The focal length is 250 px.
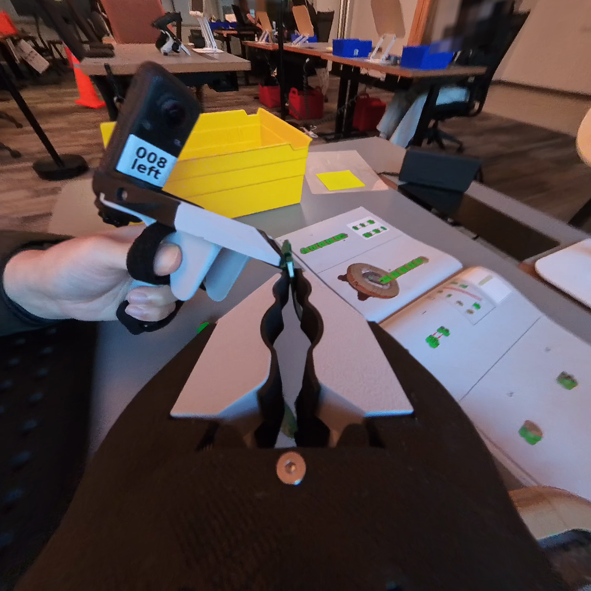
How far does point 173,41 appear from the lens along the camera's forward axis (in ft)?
4.33

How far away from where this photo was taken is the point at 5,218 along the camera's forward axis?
5.417 feet

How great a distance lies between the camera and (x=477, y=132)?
3135 mm

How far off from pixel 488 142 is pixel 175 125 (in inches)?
153.64

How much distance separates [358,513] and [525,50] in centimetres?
826.6

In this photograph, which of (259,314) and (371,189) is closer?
(259,314)

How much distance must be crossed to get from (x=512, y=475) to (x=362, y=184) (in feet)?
1.56

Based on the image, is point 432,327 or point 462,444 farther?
point 432,327

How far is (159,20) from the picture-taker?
1294 millimetres

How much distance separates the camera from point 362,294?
11.49 inches

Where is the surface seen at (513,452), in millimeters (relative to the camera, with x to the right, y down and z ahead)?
(165, 119, 188)

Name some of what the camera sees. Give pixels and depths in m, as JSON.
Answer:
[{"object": "yellow bin", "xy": [239, 166], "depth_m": 0.343}, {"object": "open instruction booklet", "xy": [416, 303], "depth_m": 0.274}]

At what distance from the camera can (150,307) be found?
0.629 feet

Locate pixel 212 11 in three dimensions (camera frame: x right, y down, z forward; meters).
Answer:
(-1.611, -5.527, 4.832)

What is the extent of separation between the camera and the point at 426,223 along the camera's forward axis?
1.319 feet

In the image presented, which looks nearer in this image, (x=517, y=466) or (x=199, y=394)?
(x=199, y=394)

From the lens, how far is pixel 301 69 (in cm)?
293.8

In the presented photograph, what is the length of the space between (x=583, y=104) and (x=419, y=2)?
416.2cm
